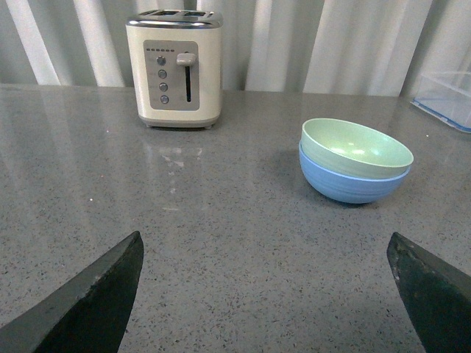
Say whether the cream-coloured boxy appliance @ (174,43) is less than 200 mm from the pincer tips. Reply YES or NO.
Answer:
NO
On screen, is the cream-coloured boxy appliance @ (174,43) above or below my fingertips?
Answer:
above
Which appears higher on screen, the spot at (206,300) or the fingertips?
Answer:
the fingertips
